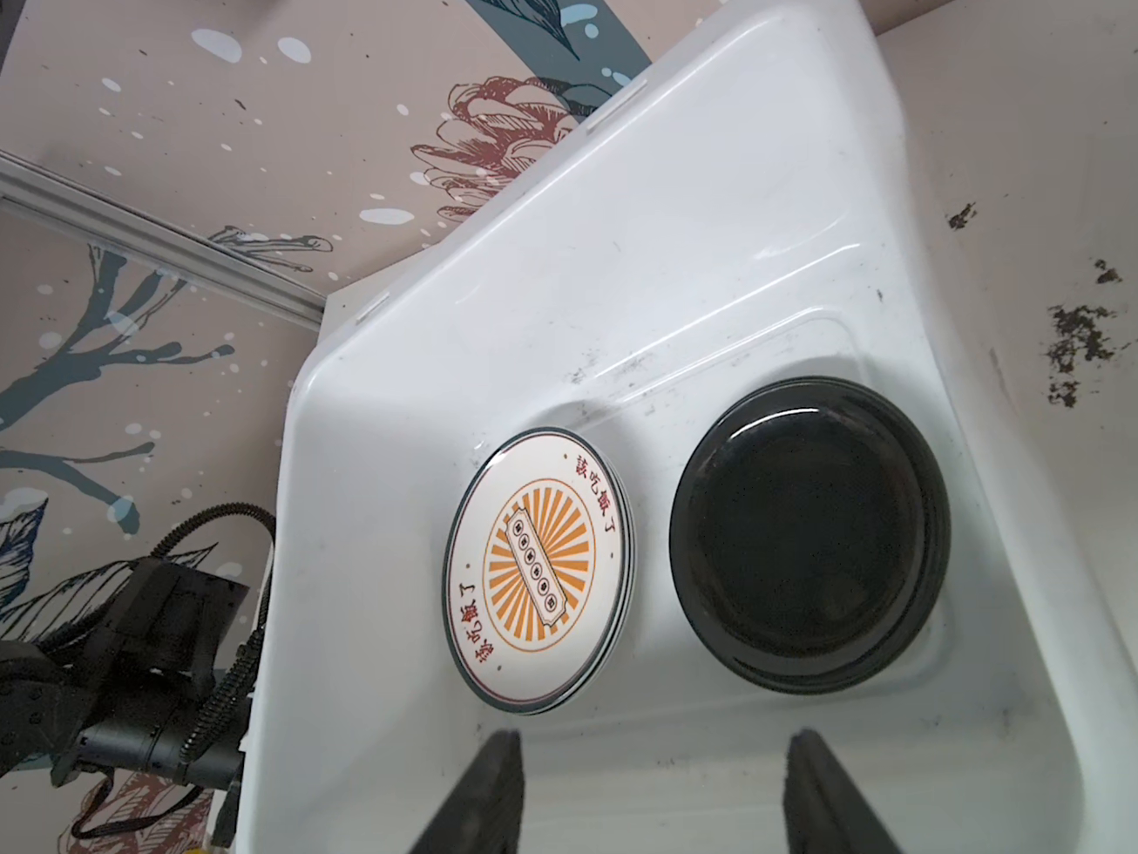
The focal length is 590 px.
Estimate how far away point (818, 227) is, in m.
0.34
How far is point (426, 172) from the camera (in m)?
0.57
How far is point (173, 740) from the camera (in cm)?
39.6
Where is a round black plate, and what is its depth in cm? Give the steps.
Position in the image: (809, 538)
Edge pixels: (669, 535), (949, 535)
Size in pixels = 949 - 669 = 280 px
Real size: about 14.9 cm
Depth = focal length * real size / size in pixels = 590 * 14.9 / 280 = 31.4 cm
